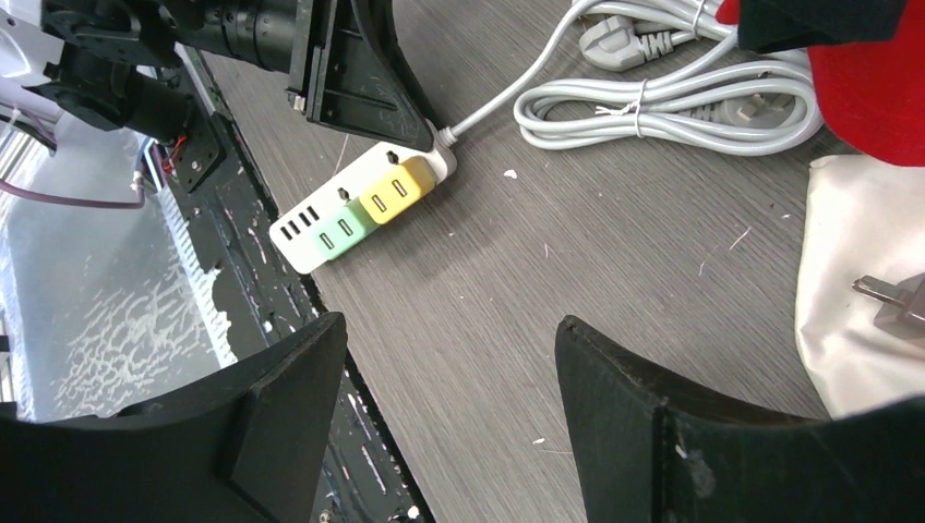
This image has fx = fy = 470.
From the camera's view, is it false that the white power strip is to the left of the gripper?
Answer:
no
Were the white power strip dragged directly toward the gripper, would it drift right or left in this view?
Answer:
right
